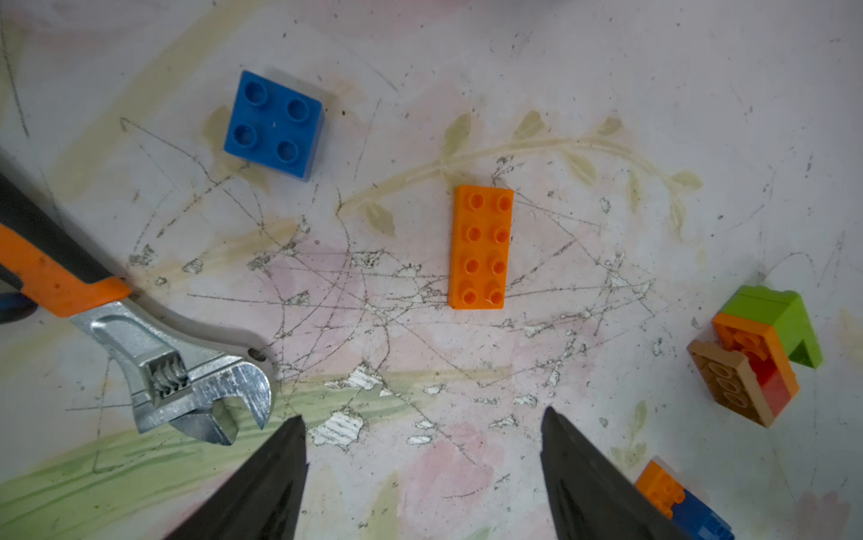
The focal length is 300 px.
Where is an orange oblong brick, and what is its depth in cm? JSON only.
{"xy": [657, 486], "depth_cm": 22.7}
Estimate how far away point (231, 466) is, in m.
0.157
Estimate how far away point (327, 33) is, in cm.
14.3
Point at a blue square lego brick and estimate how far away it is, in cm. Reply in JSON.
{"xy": [277, 119], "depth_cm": 12.5}
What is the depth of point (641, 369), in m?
0.221
